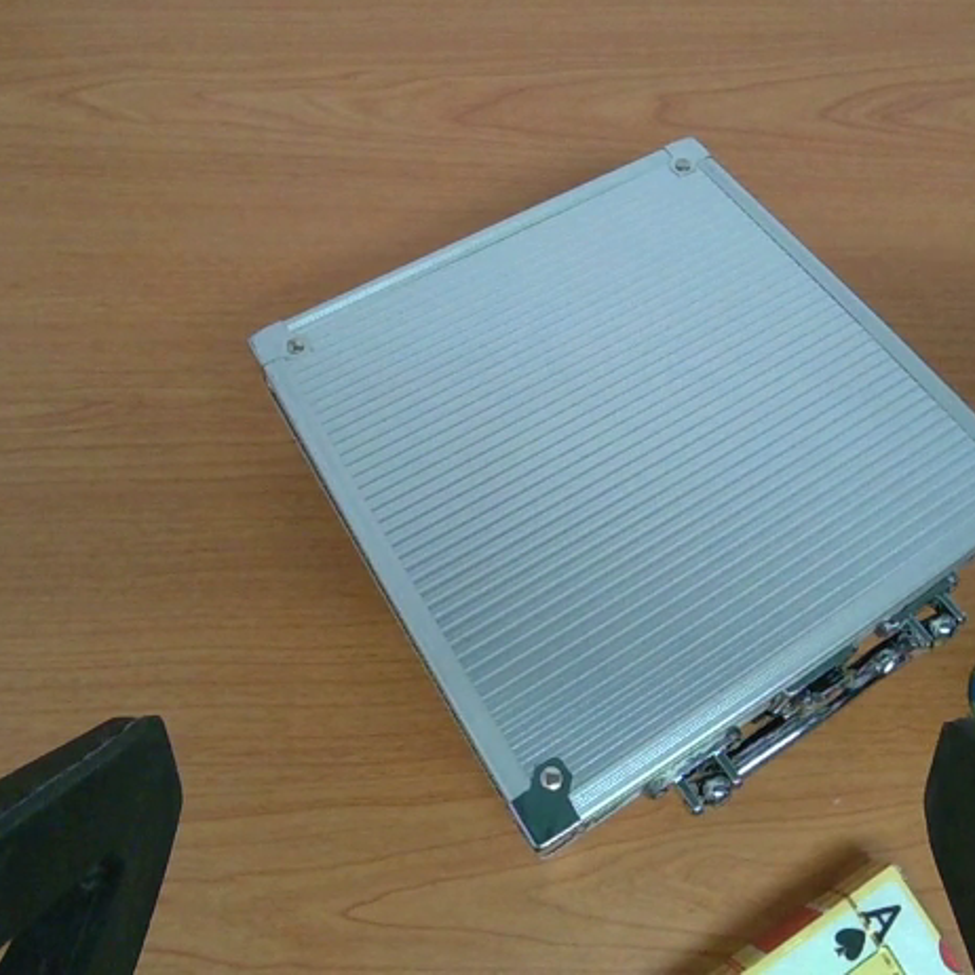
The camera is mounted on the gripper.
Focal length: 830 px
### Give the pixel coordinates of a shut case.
(640,490)

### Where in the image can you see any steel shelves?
The camera can't see the steel shelves from here.

